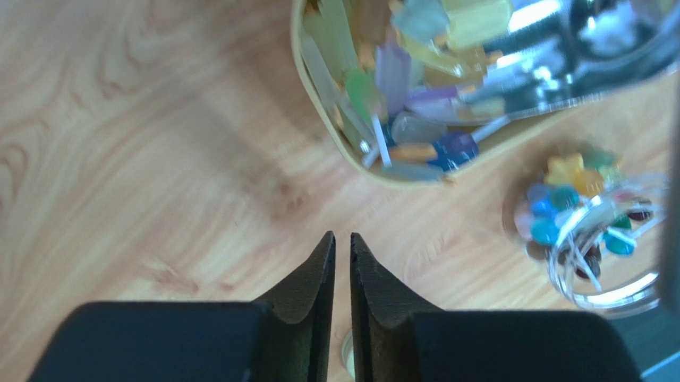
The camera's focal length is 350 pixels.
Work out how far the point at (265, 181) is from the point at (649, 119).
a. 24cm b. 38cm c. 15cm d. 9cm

a. 24cm

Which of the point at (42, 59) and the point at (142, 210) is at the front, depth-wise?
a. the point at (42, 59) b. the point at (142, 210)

a. the point at (42, 59)

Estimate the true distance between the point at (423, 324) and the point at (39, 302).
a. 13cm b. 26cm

b. 26cm

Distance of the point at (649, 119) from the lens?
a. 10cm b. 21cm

b. 21cm

